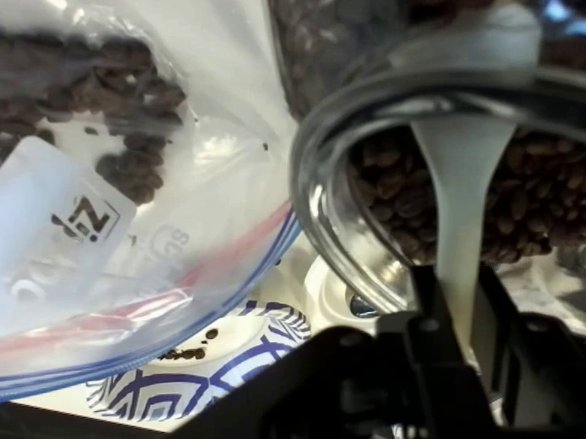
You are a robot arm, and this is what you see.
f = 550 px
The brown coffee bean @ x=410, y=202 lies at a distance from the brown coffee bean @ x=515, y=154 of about 4.0cm.
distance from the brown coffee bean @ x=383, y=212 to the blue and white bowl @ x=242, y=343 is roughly 28.7cm
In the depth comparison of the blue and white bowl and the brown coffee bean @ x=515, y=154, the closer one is the brown coffee bean.
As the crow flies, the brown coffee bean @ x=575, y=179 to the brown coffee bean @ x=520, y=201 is 2.0cm.
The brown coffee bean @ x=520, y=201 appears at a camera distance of 19.2cm.
